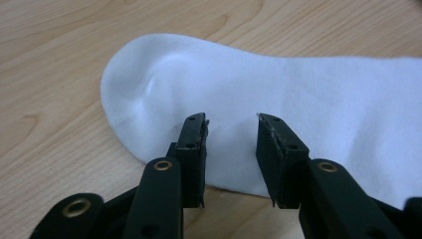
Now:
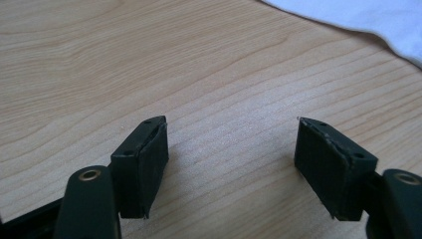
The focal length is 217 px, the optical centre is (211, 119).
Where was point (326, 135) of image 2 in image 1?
on the gripper
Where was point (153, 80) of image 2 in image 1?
out of view
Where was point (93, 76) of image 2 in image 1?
out of view
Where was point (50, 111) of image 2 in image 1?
out of view
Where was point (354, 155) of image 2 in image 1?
on the gripper
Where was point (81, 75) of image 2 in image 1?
out of view
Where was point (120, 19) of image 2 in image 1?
out of view
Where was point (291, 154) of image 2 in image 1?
moved
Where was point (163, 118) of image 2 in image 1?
on the gripper
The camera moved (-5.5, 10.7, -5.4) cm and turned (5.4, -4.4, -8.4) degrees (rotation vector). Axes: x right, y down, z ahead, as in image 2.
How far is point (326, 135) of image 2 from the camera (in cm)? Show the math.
Match in image 1: it moves with the camera, so can't triangulate
Estimated depth: about 7.4 cm
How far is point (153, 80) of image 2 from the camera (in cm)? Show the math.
Match in image 1: out of view, so can't triangulate
Estimated depth: about 13.2 cm
